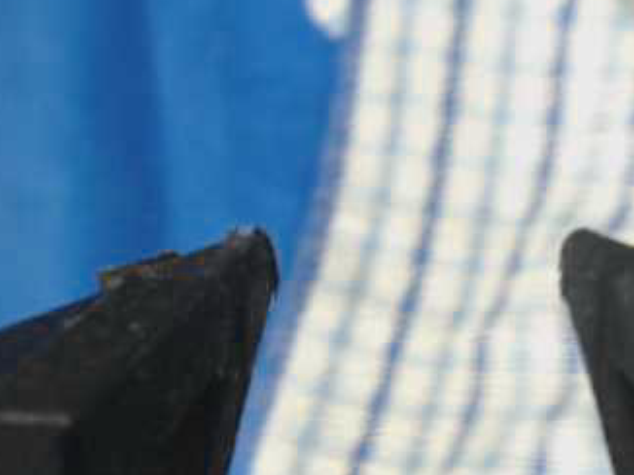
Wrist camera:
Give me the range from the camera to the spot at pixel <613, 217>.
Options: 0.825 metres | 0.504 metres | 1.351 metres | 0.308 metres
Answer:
0.308 metres
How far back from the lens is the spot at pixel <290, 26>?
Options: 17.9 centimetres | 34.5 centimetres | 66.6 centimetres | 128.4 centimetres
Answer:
34.5 centimetres
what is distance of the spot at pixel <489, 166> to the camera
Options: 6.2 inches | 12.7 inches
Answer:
12.7 inches
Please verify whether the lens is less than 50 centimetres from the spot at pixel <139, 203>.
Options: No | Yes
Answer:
Yes
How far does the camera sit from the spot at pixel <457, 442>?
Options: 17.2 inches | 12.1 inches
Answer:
12.1 inches
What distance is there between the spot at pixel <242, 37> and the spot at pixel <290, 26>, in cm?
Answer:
1.4 centimetres
